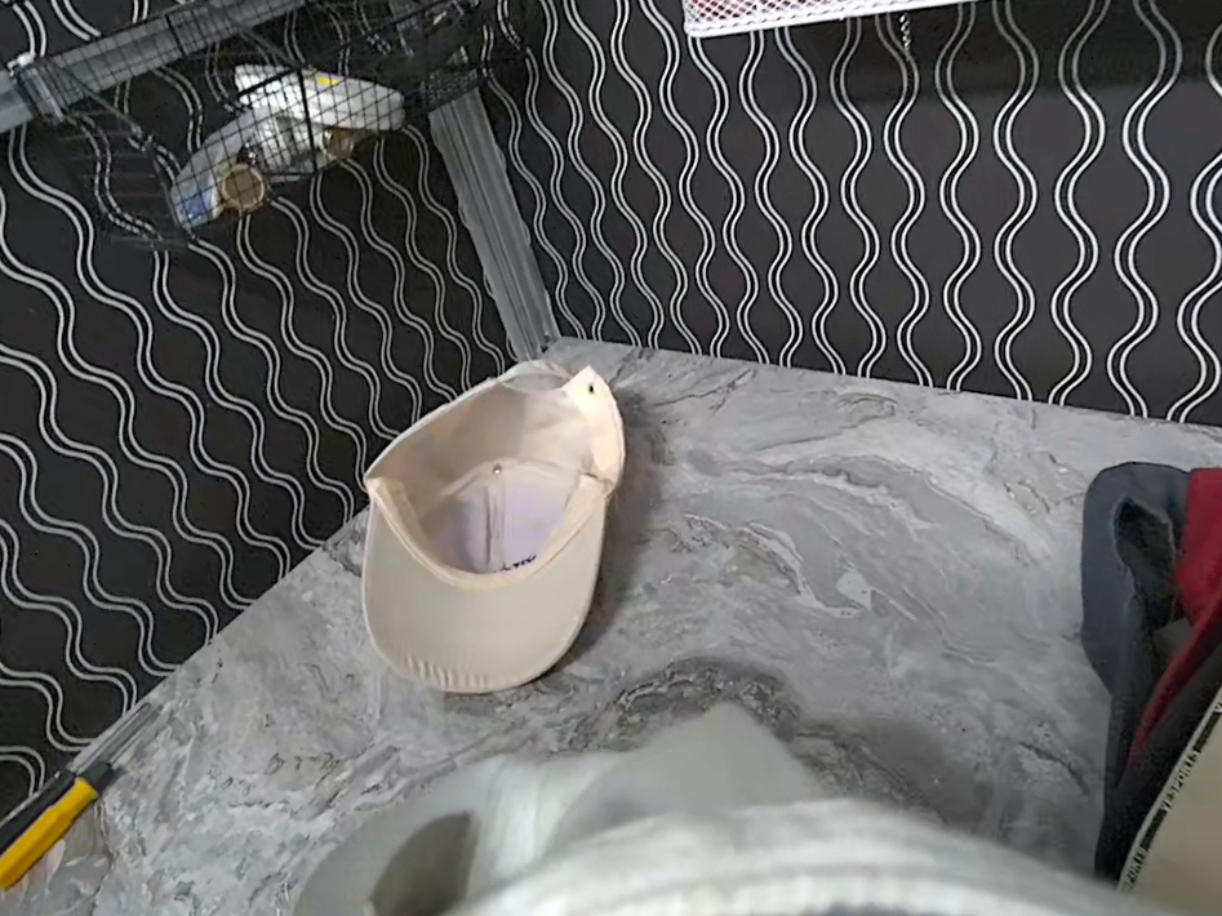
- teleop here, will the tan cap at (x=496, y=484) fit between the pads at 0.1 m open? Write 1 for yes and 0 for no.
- 0
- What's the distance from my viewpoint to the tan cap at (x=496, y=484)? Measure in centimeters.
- 78.4 cm
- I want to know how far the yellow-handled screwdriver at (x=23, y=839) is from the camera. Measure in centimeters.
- 59.8 cm
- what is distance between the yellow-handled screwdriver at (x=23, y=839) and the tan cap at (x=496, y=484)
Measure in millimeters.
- 416 mm
